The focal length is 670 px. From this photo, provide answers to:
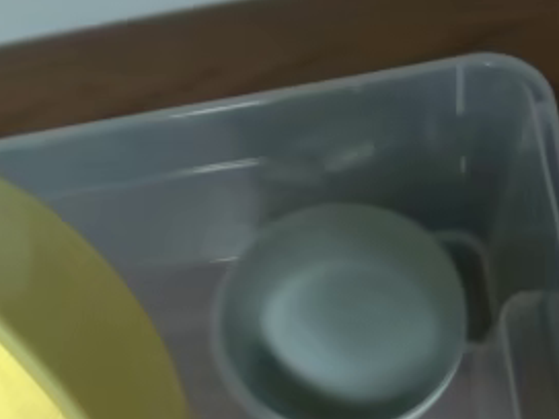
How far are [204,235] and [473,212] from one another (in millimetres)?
149

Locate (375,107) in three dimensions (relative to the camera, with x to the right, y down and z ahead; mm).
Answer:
(41, -44, 309)

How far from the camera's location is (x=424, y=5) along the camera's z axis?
49.0cm

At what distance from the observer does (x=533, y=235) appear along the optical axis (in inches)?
11.40

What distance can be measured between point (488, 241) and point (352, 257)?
74 millimetres

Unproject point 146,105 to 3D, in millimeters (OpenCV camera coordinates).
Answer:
(-100, -77, 499)

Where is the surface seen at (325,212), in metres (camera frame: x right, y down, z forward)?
(0.022, 0.002, 0.339)

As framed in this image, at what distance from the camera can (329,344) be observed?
0.370 metres

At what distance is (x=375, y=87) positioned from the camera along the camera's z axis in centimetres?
29.9

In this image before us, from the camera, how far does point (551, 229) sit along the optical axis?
0.852 ft

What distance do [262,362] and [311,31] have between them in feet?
0.821

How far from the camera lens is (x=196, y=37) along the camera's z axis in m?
0.523

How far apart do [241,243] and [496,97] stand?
0.545ft

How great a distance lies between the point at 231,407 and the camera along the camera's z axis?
0.369 m

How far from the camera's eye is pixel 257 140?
0.324m

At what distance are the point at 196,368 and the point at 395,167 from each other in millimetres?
160

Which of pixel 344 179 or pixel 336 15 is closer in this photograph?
pixel 344 179

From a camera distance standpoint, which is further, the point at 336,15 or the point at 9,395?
the point at 336,15

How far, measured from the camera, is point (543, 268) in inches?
10.75

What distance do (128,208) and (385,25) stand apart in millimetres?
234

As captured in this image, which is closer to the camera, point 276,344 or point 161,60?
point 276,344

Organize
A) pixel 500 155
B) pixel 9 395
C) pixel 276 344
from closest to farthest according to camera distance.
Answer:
pixel 9 395
pixel 500 155
pixel 276 344

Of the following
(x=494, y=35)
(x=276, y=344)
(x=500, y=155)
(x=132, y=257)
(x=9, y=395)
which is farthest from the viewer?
(x=494, y=35)
